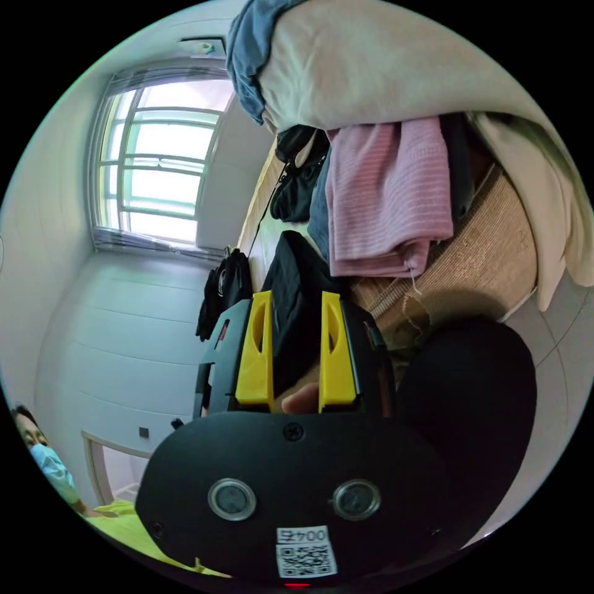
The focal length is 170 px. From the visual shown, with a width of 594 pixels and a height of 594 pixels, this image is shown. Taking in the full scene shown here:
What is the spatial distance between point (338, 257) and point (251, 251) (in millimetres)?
768

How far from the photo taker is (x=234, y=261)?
2.613 ft

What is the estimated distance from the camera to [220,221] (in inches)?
78.17

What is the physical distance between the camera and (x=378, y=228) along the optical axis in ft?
0.395

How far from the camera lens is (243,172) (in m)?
1.565

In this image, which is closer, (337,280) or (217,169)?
(337,280)

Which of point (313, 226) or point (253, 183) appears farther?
point (253, 183)

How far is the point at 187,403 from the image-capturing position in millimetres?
1355

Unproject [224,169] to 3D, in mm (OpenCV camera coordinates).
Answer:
(-833, -1493, 1497)

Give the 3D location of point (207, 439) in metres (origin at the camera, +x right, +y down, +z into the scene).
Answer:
(-0.030, 0.044, 0.041)

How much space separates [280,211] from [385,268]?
0.385 meters

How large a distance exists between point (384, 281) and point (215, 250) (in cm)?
261.3

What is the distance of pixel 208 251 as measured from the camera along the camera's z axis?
2.265m

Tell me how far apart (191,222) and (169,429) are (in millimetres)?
2528

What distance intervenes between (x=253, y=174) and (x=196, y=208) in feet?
2.822

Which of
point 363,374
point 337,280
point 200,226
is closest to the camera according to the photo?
point 363,374

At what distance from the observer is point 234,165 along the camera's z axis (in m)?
1.482

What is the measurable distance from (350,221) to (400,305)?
0.301ft

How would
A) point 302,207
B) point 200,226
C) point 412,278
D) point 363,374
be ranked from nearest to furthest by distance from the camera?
point 363,374
point 412,278
point 302,207
point 200,226

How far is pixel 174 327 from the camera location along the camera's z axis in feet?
5.637

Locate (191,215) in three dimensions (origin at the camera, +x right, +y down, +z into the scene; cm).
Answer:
(-147.2, -121.0, 193.3)

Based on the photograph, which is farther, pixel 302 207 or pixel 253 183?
pixel 253 183

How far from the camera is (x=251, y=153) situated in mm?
1410
